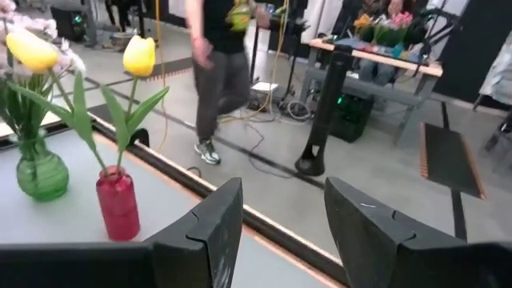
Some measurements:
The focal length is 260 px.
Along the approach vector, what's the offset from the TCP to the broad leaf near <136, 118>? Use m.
The broad leaf near <136, 118>: 0.248 m.
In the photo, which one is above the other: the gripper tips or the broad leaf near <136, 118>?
In the photo, the broad leaf near <136, 118> is above the gripper tips.
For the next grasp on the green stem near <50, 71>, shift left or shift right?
Left.
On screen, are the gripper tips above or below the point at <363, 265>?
In the image, the gripper tips are above the point at <363, 265>.
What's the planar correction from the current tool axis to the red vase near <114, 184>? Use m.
Move the gripper 0.230 m left and 0.138 m down.
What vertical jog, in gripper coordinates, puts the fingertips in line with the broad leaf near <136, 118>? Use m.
Move the gripper 0.035 m down.
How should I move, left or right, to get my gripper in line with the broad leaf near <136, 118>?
Looks like left.
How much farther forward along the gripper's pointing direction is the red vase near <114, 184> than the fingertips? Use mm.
The red vase near <114, 184> is 248 mm ahead.
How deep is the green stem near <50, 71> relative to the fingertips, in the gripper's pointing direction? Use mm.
Something like 221 mm.
